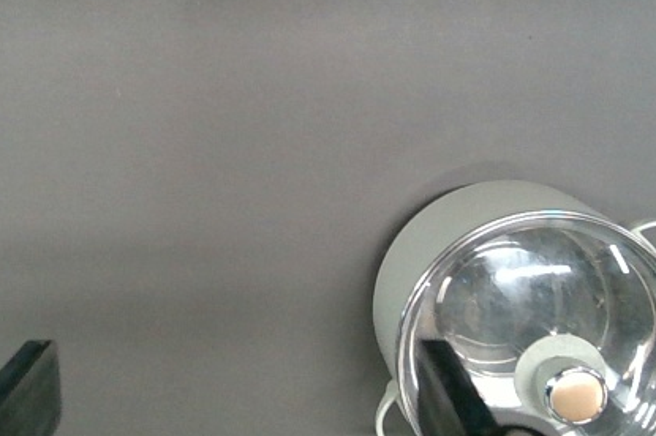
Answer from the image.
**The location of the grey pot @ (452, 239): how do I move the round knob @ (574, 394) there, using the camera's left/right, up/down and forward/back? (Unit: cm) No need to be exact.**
7 to the left; 10 up; 7 forward

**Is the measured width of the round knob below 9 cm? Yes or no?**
Yes.

